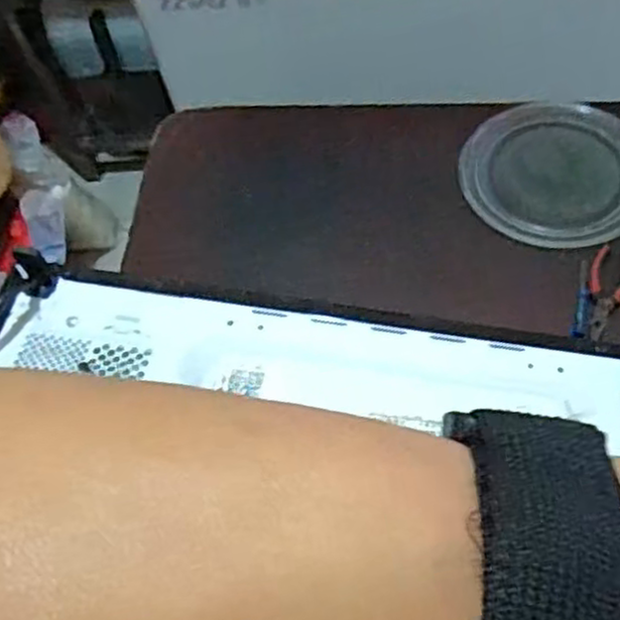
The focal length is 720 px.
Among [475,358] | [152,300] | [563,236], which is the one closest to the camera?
[475,358]

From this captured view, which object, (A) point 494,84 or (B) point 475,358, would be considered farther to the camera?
(A) point 494,84

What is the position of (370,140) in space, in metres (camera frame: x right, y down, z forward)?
(0.090, -0.234, 1.042)

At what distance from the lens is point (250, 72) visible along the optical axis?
1.654 m

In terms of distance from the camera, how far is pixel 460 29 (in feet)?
5.467

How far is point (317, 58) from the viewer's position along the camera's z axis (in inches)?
65.46

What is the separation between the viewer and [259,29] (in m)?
1.587

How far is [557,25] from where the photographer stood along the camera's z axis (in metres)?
1.612

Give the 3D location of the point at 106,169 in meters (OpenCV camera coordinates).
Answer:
(-0.547, -0.378, 2.172)

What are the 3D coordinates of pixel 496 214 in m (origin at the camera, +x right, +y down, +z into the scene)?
(0.236, -0.118, 0.894)

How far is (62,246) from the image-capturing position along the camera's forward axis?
1825 mm

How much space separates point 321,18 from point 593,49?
0.602 m

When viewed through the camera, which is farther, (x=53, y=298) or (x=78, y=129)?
(x=78, y=129)

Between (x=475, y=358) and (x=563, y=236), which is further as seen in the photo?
(x=563, y=236)

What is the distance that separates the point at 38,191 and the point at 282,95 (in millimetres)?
569

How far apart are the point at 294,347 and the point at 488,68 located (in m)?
1.438

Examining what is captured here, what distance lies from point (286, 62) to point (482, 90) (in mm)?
460

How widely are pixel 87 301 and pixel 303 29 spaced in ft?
4.170

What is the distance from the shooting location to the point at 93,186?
7.128ft

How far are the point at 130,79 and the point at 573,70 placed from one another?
1.146m

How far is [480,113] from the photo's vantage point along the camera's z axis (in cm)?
99.2

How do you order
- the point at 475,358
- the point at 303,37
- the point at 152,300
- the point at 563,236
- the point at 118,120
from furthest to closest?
1. the point at 118,120
2. the point at 303,37
3. the point at 563,236
4. the point at 152,300
5. the point at 475,358

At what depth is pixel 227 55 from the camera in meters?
1.622
